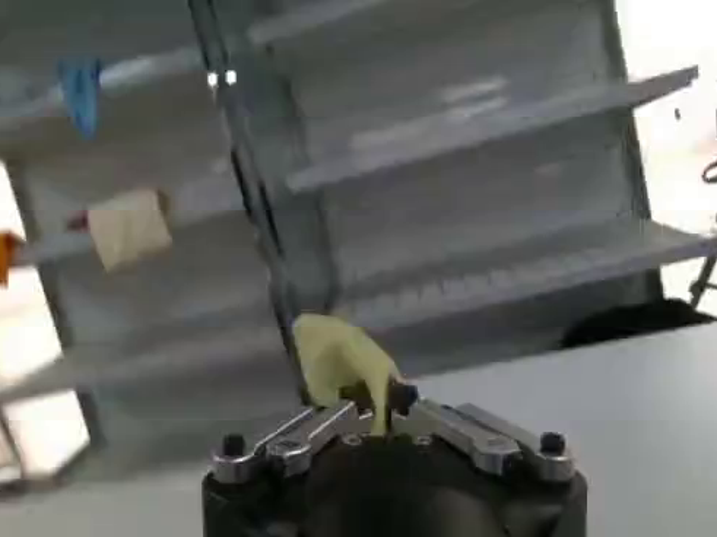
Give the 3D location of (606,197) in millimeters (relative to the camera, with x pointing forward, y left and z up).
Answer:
(1392, -712, 203)

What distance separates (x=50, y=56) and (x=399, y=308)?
1319 mm

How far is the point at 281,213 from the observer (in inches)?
42.74

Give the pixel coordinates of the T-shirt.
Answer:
(336,355)

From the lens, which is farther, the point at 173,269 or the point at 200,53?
the point at 173,269

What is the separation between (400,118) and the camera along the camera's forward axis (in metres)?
1.416

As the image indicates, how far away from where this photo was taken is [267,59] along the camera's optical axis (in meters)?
1.221

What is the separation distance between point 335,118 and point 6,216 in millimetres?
1321

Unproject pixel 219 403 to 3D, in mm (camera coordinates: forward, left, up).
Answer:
(1574, 458, -446)

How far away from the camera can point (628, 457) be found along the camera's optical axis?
15.88 inches

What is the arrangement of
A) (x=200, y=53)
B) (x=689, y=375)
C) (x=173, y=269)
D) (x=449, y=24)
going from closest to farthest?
(x=689, y=375) → (x=200, y=53) → (x=449, y=24) → (x=173, y=269)

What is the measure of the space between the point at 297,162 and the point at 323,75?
27.9 cm

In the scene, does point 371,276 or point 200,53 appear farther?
point 371,276

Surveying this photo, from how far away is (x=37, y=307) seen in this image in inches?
72.33

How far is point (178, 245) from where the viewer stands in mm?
1520

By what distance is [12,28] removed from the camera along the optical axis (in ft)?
4.735

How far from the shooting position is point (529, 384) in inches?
21.74

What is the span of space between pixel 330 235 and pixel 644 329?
86.8cm
